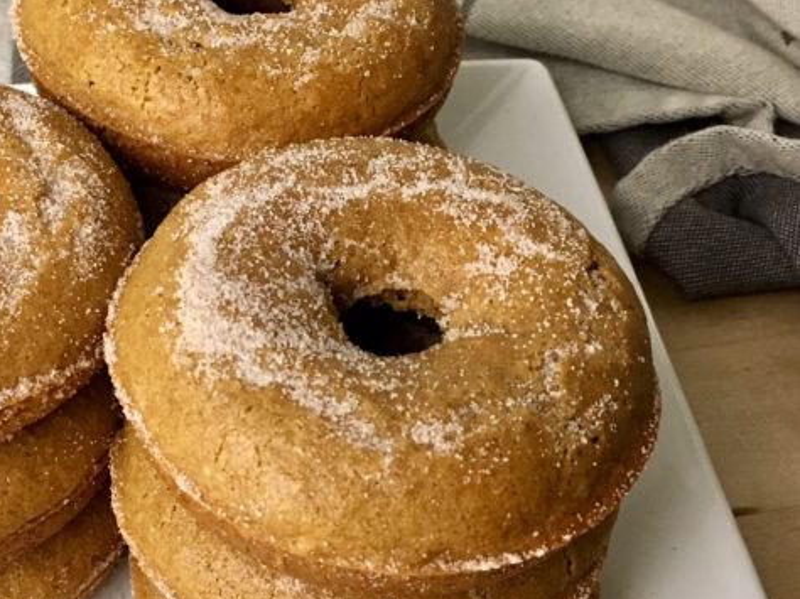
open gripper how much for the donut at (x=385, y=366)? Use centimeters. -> 8.2 cm
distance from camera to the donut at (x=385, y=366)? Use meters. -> 0.290 m
